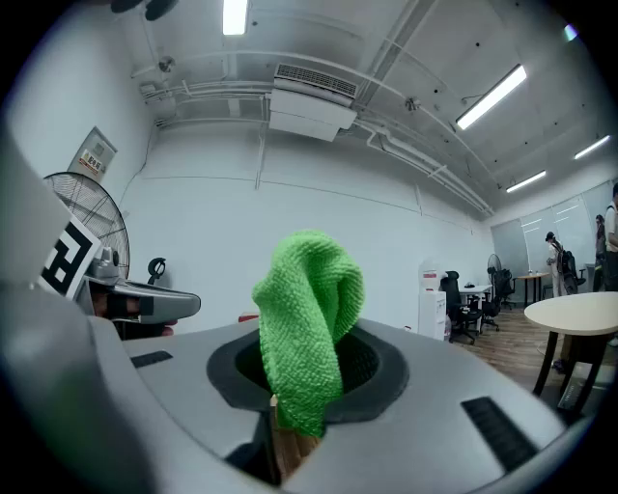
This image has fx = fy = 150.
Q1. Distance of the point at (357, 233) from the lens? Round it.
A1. Roughly 176 cm from the viewpoint.

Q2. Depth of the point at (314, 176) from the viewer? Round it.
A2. Maybe 182 cm.

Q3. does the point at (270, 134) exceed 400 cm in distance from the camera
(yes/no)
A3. No

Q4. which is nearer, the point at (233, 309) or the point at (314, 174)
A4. The point at (233, 309), by the look of it.

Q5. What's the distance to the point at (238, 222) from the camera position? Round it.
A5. That's 146 cm.

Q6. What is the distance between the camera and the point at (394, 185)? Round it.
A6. Looks like 217 cm.

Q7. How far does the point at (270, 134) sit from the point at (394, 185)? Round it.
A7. 212 cm or so.

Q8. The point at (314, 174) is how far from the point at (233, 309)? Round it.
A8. Approximately 184 cm.

